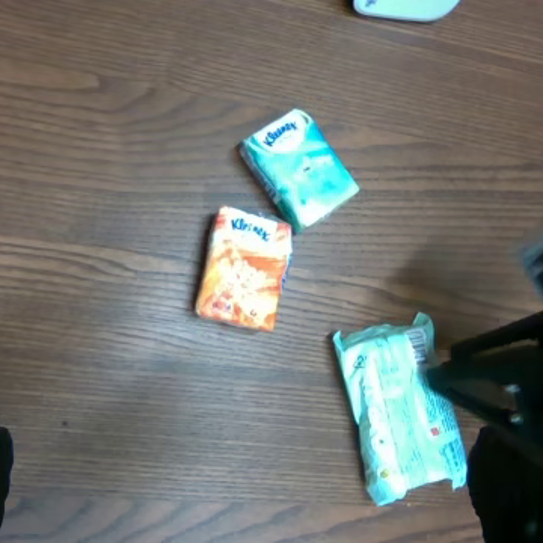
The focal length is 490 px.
Q1. Knock the orange packet at column 249, row 254 into the teal packet at column 409, row 436: which way does the teal packet at column 409, row 436 go on camera, right or left?
A1. right

Q2. Claim one: the orange packet at column 249, row 254 sits left of the teal packet at column 409, row 436. Claim two: the orange packet at column 249, row 254 sits right of the teal packet at column 409, row 436. Which claim is false, the second claim or the first claim?
A2. the second claim

